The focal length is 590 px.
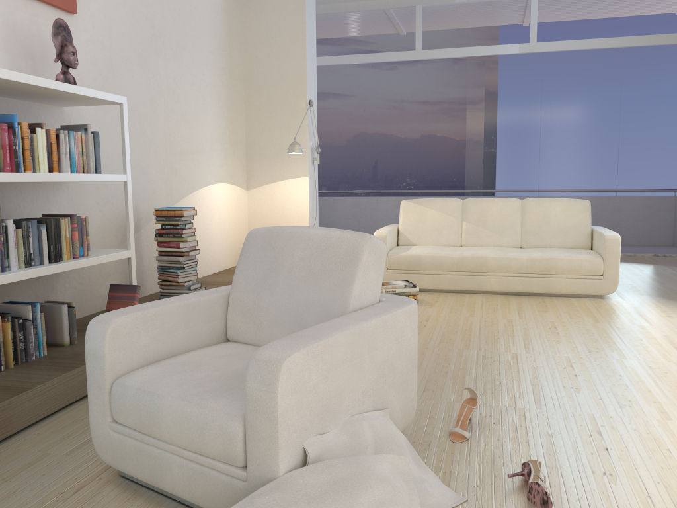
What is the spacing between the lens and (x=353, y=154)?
13.5m

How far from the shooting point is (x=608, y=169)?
7.87m

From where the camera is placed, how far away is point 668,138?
25.1 ft

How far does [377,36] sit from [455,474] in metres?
13.2

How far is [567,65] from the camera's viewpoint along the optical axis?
25.7 feet

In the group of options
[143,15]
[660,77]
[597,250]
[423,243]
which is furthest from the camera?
[660,77]

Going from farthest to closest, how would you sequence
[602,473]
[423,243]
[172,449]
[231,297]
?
[423,243] > [231,297] > [602,473] > [172,449]

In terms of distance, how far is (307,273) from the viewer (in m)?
2.26

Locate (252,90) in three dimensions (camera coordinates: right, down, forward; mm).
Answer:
(-917, -1752, 6278)

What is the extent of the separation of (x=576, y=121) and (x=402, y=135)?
639cm

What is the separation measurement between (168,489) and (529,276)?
407cm

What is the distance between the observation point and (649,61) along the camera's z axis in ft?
24.9

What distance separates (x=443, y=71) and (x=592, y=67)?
269 inches

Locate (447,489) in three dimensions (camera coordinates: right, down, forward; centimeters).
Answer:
(36, 78, 195)

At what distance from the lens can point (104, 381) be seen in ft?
6.71

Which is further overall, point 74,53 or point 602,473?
point 74,53

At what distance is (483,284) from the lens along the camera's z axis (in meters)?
5.35

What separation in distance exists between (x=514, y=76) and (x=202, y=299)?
6894 millimetres

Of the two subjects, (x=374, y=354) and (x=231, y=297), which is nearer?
(x=374, y=354)

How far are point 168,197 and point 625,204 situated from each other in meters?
6.05

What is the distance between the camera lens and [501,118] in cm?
813

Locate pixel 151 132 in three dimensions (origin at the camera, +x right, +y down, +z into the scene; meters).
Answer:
(-1.47, -0.96, 4.62)
